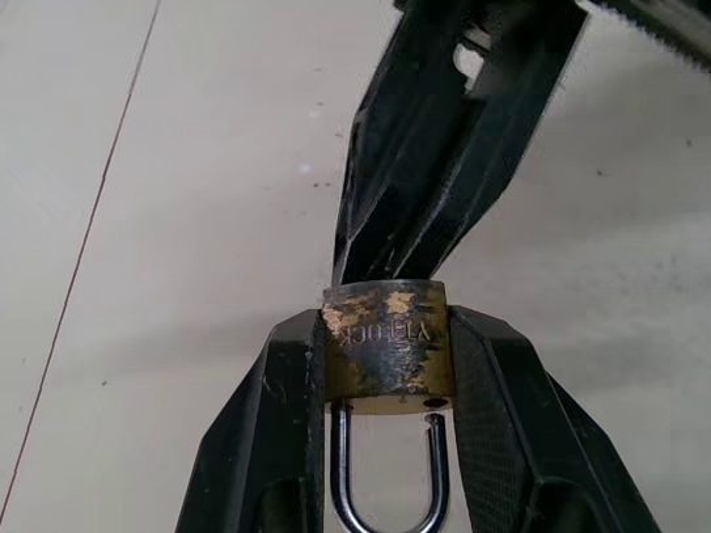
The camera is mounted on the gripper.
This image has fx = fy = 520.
**Question:** Please compare point (665, 221) and point (384, 232) and say which is nearer to the camera.
**Answer:** point (384, 232)

**Question:** I'd like the distance from the camera to point (72, 295). Give it in centimetres. No need to be exact.
**Answer:** 20 cm

**Question:** In this picture, how far from the camera is the small yellow-brass padlock at (388, 343) in centimetres? No need to be exact.
**Answer:** 9 cm

**Question:** How much distance lies between point (301, 352) and the small yellow-brass padlock at (388, 343), point to point in centimetres? No need to be exact.
**Answer:** 2 cm

**Question:** I'd like the distance from the camera to point (301, 352). Give it in centimetres. No need to be exact.
**Answer:** 8 cm

**Question:** Distance of point (457, 325) from the lens in centimetres? No need to be exact.
**Answer:** 9 cm

